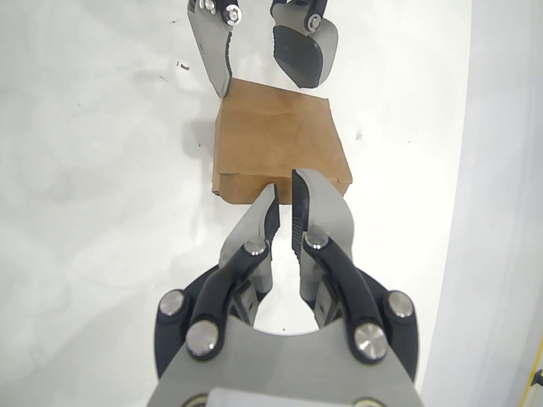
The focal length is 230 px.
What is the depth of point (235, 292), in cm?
7.2
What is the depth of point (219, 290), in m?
0.070
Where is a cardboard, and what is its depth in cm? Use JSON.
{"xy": [268, 132], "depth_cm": 13.4}
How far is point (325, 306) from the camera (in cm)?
7.9
